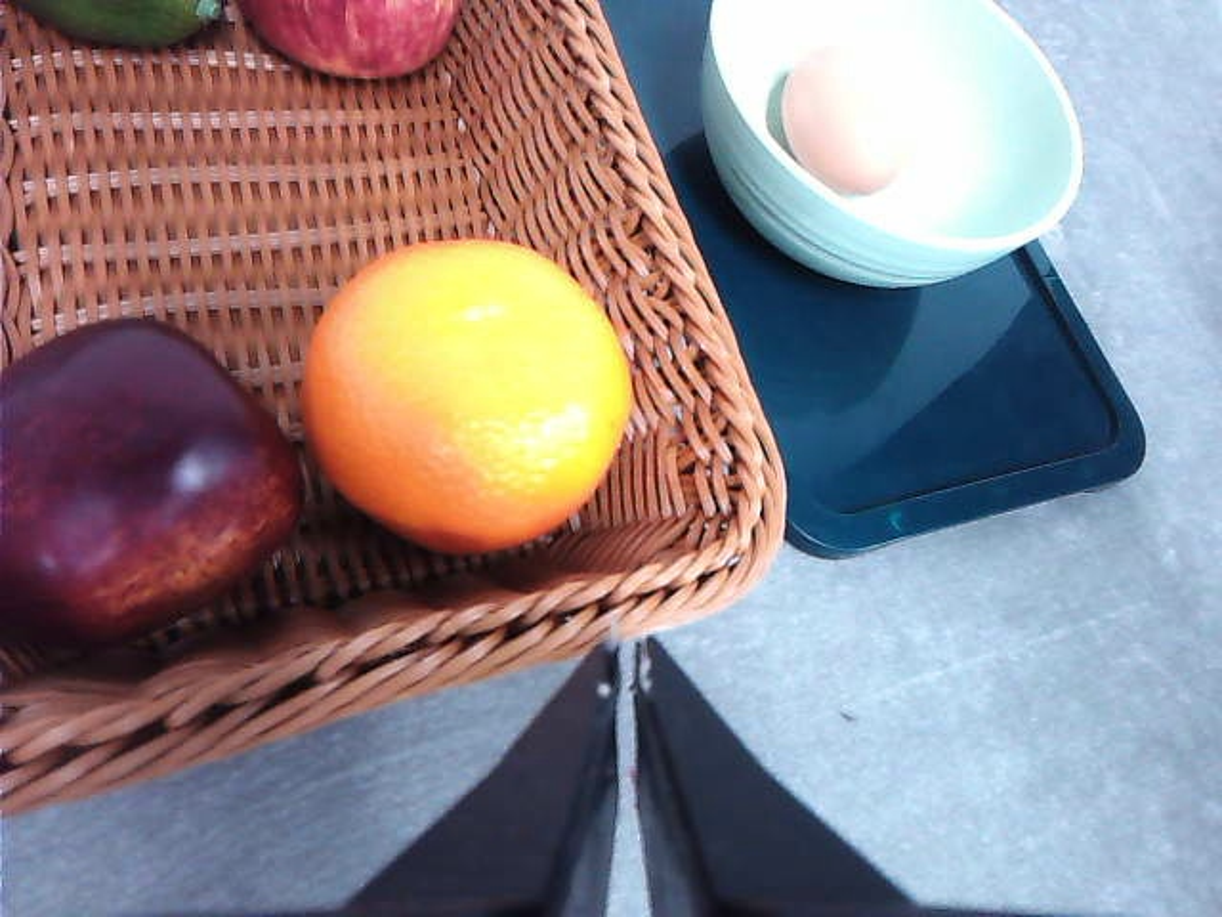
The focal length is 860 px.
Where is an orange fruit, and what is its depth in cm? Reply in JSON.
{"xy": [468, 386], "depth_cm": 18.7}
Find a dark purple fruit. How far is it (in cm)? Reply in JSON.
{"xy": [149, 482], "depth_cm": 16.3}
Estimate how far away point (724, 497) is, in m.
0.207
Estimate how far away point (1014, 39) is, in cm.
33.0
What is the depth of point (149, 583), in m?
0.165
